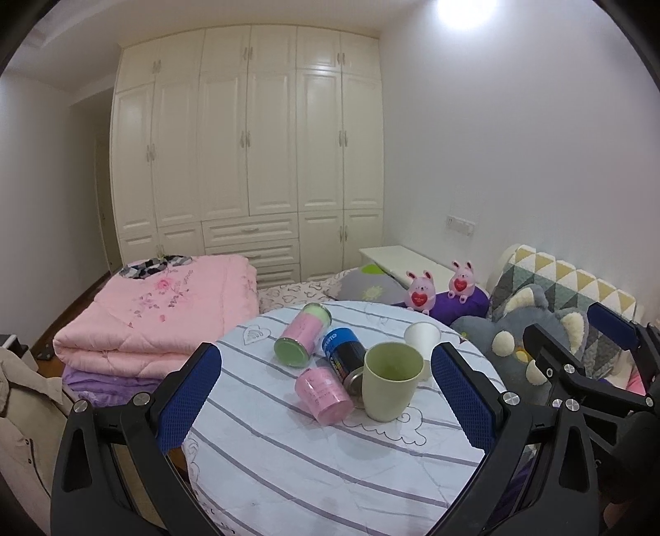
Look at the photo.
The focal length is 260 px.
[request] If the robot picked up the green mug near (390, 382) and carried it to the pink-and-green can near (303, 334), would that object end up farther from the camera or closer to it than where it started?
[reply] farther
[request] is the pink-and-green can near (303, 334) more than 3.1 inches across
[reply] no
